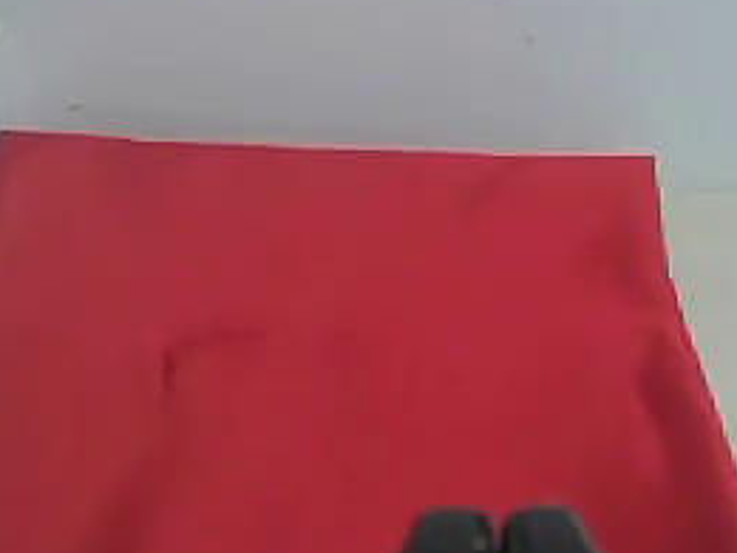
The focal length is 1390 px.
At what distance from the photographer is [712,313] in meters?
0.59

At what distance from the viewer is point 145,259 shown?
1.901 ft

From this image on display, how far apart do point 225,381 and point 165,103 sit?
0.18 metres

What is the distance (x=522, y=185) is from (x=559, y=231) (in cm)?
4.1

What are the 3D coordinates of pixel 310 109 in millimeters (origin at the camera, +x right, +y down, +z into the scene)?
(-27, -78, 656)

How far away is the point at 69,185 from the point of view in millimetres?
612

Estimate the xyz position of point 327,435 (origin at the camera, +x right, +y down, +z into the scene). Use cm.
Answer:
(-1.4, 5.6, 50.0)

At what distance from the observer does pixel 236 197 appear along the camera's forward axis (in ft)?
2.04

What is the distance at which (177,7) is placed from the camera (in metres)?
0.63

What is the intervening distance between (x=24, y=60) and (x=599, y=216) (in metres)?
0.27

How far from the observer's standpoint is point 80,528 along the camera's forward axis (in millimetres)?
465

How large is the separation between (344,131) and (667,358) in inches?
8.18

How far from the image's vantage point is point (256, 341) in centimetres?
54.4

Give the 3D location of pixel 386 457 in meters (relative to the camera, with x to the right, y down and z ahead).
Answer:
(0.007, 0.063, 0.491)

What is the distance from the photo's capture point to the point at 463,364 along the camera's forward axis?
0.53 meters

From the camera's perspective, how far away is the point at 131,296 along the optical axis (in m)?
0.56
